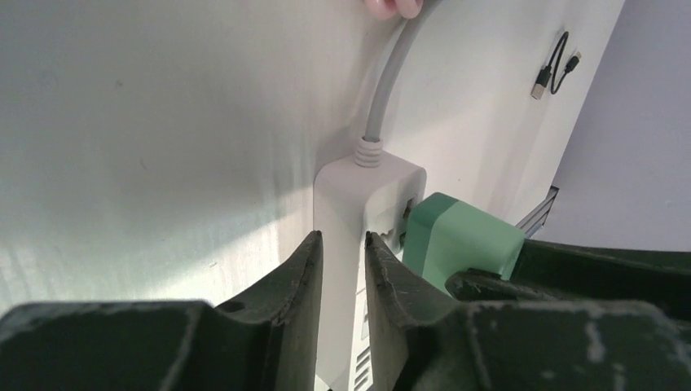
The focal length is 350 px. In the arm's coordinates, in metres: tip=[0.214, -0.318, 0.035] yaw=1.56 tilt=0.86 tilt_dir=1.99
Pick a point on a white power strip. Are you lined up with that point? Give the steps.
White power strip: at (366, 197)
Spot straight below the gripper: (333, 232)
Offset right in the image ≈ 0.010 m
Offset up in the image ≈ 0.017 m
Image right, in the arm's axes = (cos(yaw), sin(yaw)) = (cos(1.56), sin(1.56)) = (0.011, 1.000)
Image up, in the arm's axes = (-sin(yaw), cos(yaw)) = (-1.000, 0.011)
Move = offset right * image right + offset up * image up = 0.010 * (0.011, 1.000) + 0.017 * (-1.000, 0.011) = (-0.017, 0.010) m
Goal = tip + move = (0.214, -0.318) + (-0.017, 0.010) = (0.197, -0.308) m
Distance to move = sqrt((-0.017)^2 + 0.010^2) = 0.01972 m
Lined up (within 0.02 m)? 0.01972 < 0.02, so yes
